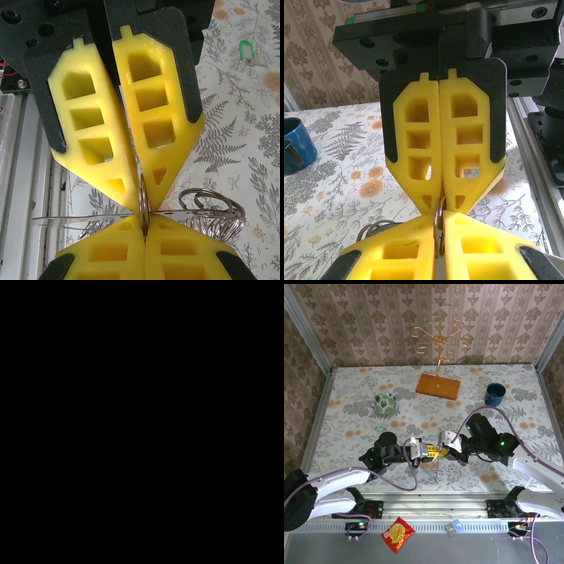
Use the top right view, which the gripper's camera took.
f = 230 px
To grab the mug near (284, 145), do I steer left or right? Should be left.
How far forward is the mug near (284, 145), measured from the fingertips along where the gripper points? 29 centimetres along the approach axis.
